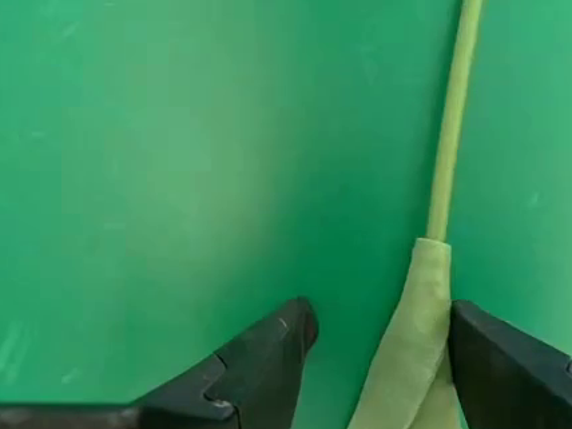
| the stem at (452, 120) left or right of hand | Right |
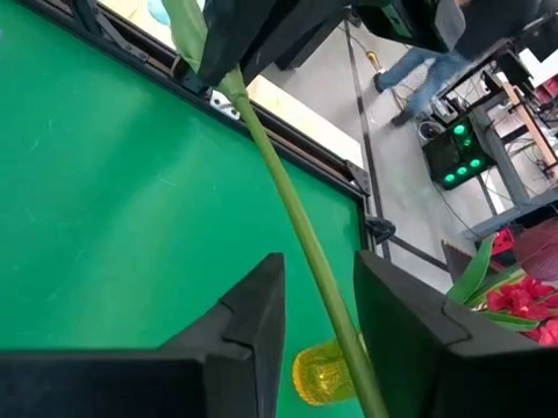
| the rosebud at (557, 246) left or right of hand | Right |
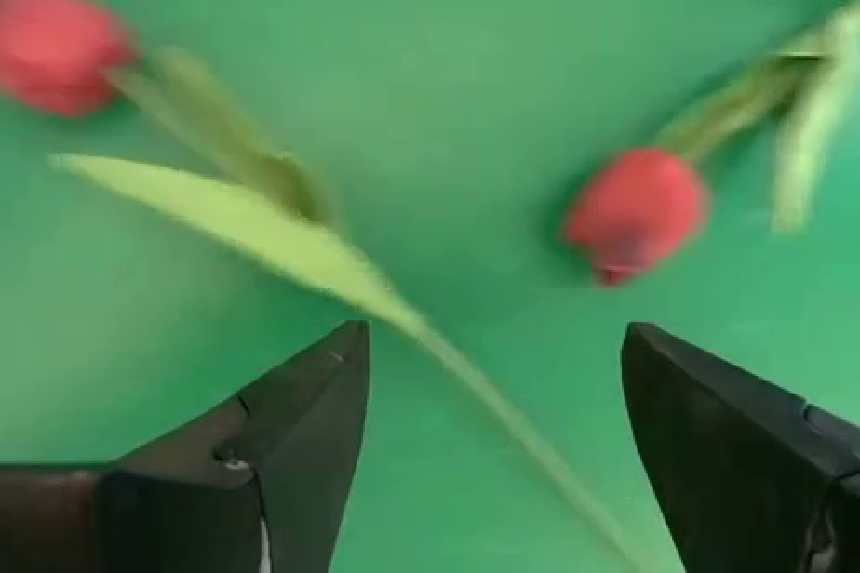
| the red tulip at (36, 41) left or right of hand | Left |
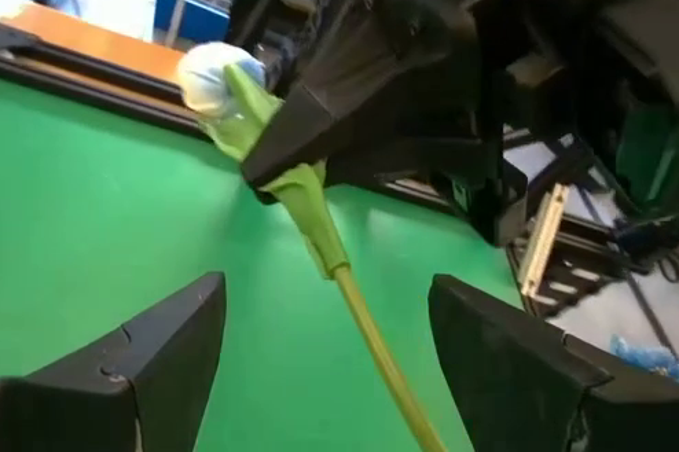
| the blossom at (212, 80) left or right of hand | Left |
